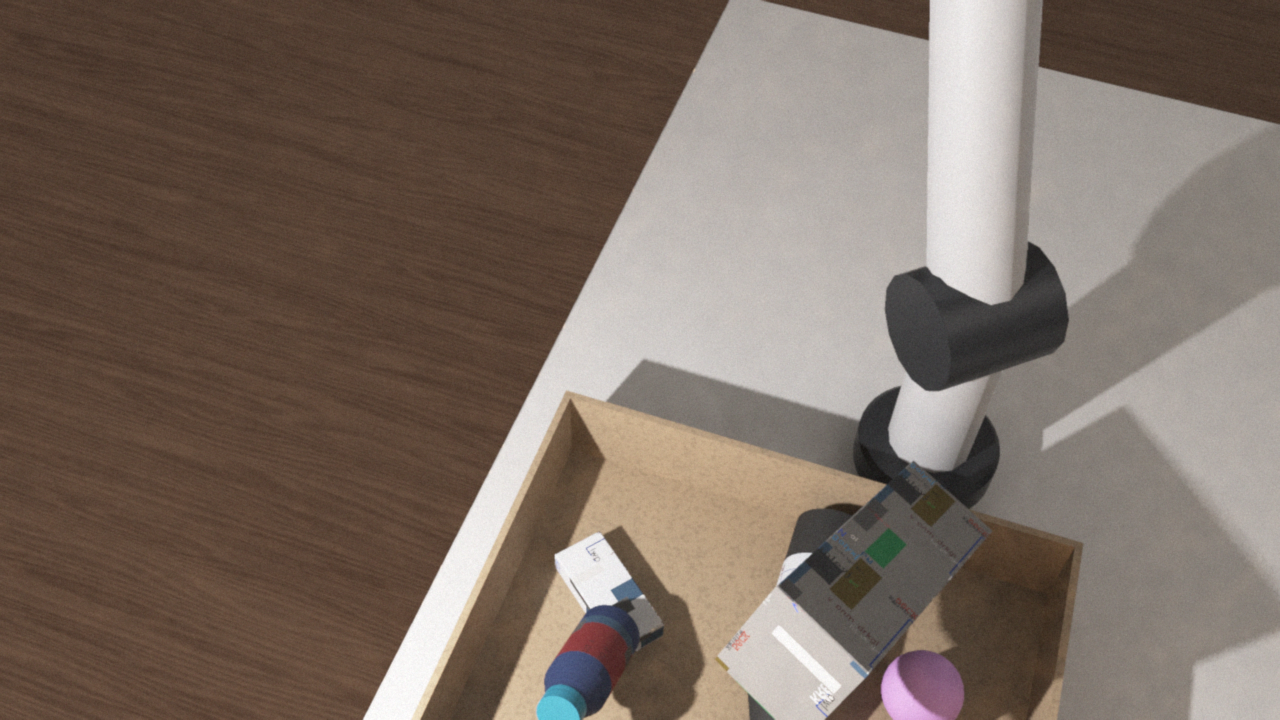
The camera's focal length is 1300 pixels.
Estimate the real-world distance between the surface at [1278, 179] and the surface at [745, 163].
0.527 m
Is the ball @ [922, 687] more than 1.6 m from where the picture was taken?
no
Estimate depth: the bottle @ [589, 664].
0.857 m
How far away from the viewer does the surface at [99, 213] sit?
2.375 m
